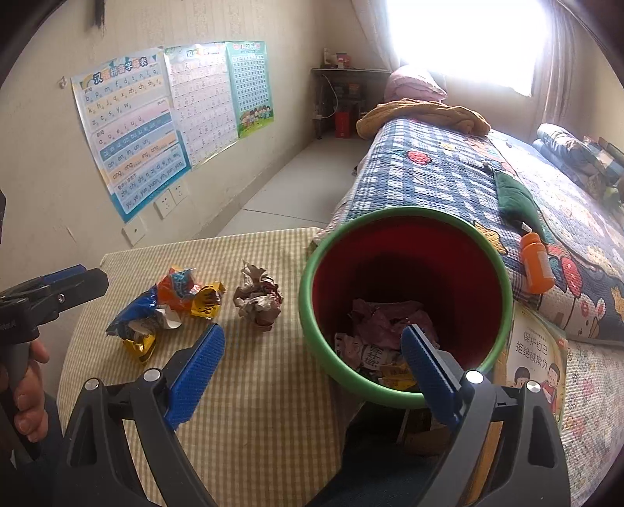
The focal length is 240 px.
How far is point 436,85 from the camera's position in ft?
4.36

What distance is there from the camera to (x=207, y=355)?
0.295 feet

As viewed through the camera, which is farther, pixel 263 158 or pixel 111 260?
pixel 263 158

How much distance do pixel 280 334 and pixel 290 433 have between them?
0.457ft

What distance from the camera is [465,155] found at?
71.7 centimetres

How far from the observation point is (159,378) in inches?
2.49

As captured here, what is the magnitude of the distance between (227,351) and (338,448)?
0.644 ft

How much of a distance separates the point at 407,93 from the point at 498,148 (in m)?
0.93

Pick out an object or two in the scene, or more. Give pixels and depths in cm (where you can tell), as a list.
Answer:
- orange bottle (538, 268)
- checked table (254, 409): 25.1 cm
- crumpled paper ball (259, 298): 29.7 cm
- picture book (534, 358)
- blue checked quilt (429, 175): 54.4 cm

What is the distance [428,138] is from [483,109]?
1845 millimetres

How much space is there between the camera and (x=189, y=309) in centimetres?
35.2

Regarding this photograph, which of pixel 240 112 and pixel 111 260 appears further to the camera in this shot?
pixel 240 112

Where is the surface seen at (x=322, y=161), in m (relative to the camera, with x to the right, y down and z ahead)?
(0.081, -0.790, 1.743)

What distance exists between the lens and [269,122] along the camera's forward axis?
1372mm

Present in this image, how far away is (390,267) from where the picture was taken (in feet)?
1.23

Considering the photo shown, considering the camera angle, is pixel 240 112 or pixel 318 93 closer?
pixel 240 112

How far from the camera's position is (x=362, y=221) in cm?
30.6

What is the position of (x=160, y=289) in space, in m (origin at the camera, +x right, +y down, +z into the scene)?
(-0.249, 0.043, 0.337)
